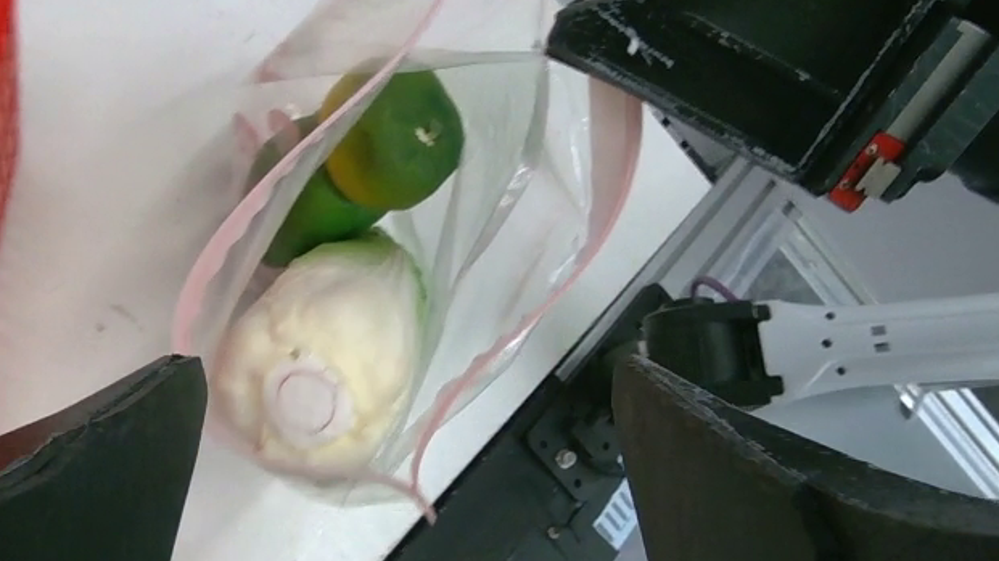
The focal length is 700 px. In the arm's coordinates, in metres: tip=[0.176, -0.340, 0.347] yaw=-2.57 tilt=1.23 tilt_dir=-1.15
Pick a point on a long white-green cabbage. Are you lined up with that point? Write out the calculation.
Long white-green cabbage: at (317, 362)
Where the gripper would land, going straight down: (251, 451)
Error right in the image ~ 0.022 m
Error up in the image ~ 0.037 m
Image right, in the arm's axes = (cos(yaw), sin(yaw)) = (cos(-2.57), sin(-2.57)) = (-0.841, -0.541)
Image up, in the arm's axes = (-sin(yaw), cos(yaw)) = (0.541, -0.841)
Move = error right * image right + error up * image up = 0.022 * (-0.841, -0.541) + 0.037 * (0.541, -0.841) = (0.002, -0.043) m
Goal = tip + move = (0.176, -0.340) + (0.002, -0.043) = (0.178, -0.383) m
Distance to move = sqrt(0.002**2 + (-0.043)**2) = 0.043 m
Lined up (within 0.02 m)? 0.043 >= 0.02, so no
